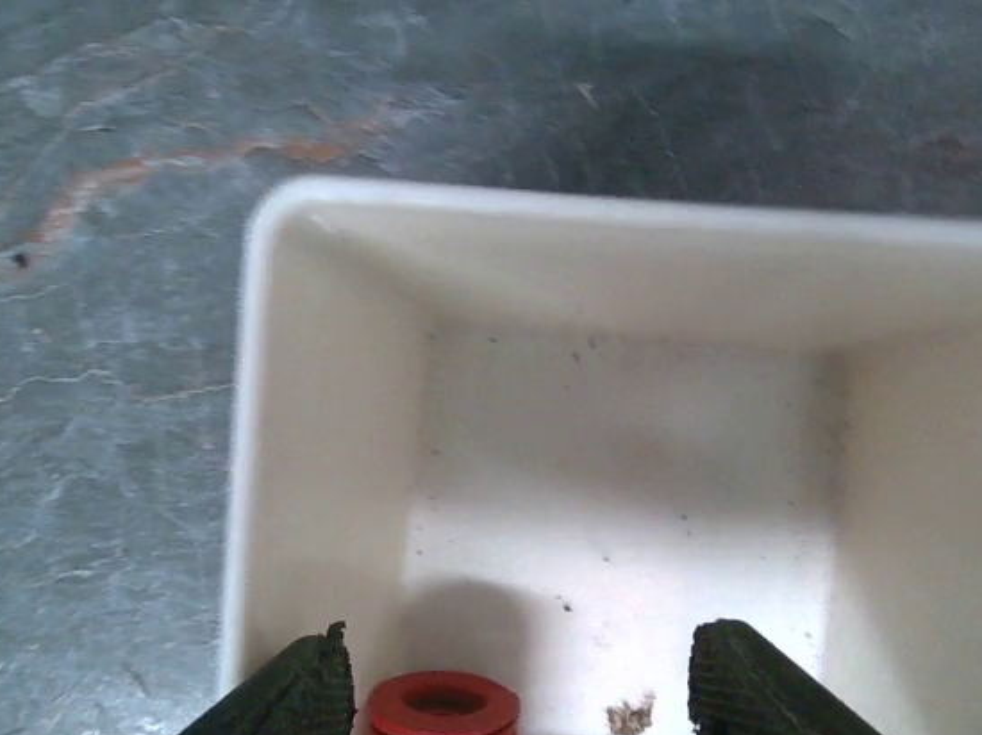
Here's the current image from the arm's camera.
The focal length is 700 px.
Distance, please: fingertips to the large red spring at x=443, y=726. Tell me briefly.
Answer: Approximately 40 mm.
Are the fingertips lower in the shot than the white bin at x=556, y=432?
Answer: Yes.
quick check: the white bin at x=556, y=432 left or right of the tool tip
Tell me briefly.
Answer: Hmm, right.
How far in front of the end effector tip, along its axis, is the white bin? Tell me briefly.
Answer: Roughly 60 mm ahead of the tips.
